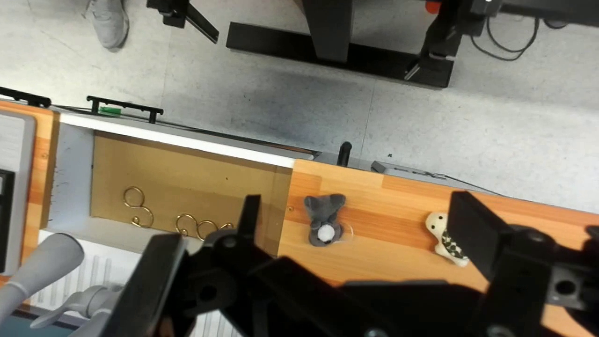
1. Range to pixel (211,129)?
41.4 in.
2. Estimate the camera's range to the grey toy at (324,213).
15.8 in.
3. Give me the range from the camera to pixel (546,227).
16.1 in.
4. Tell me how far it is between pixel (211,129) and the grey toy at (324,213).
29.0 in.
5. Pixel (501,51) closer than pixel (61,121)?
No.
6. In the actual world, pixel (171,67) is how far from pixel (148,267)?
41.4 in.
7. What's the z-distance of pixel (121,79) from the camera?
41.7 in.
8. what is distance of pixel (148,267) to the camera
3.9 in.
